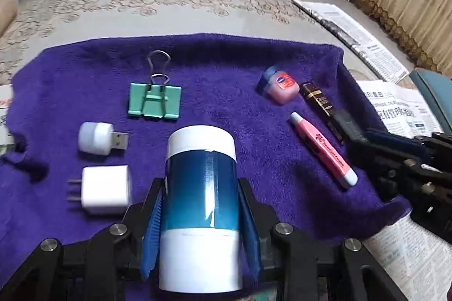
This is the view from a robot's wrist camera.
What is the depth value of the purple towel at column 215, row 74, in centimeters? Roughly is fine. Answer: about 23cm
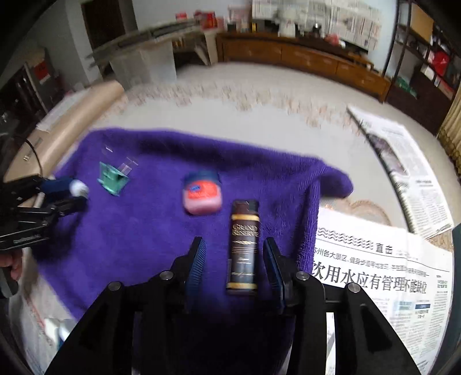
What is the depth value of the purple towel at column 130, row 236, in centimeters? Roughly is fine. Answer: about 15cm
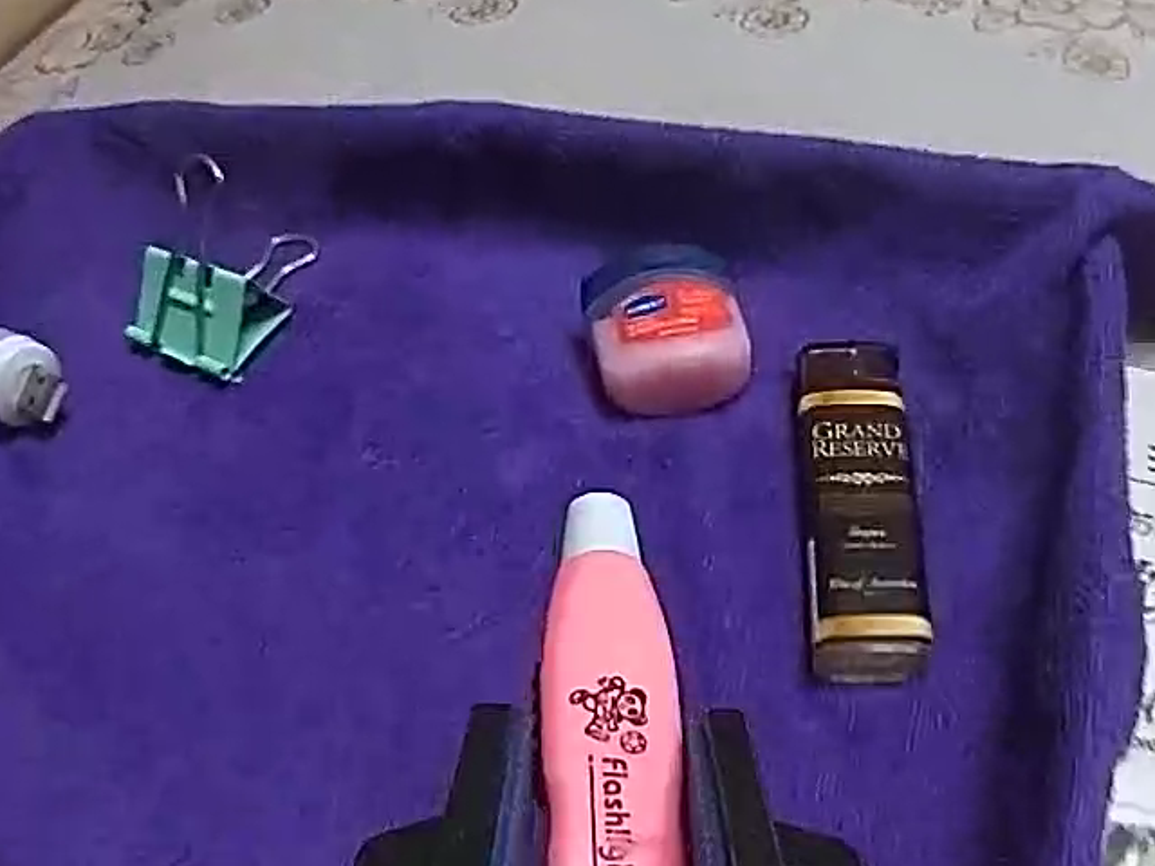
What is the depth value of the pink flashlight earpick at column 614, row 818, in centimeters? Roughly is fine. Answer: about 11cm
